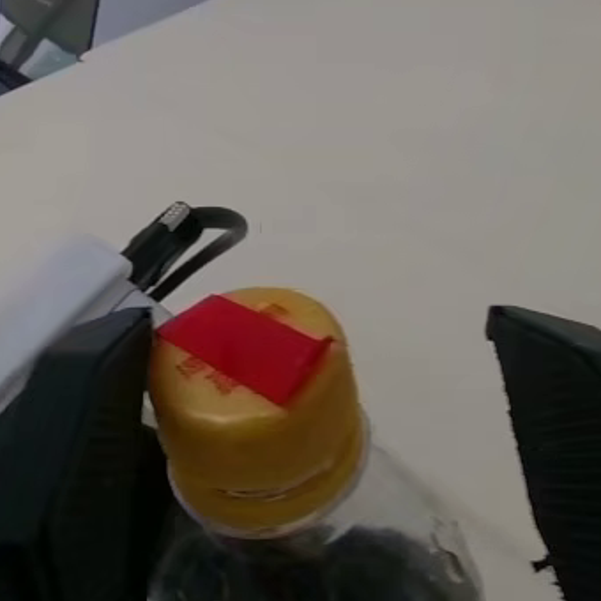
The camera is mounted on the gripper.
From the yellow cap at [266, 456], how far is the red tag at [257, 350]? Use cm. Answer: 1.3 cm
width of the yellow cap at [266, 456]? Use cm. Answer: 2.6 cm
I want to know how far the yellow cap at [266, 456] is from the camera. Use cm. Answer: 8.4 cm
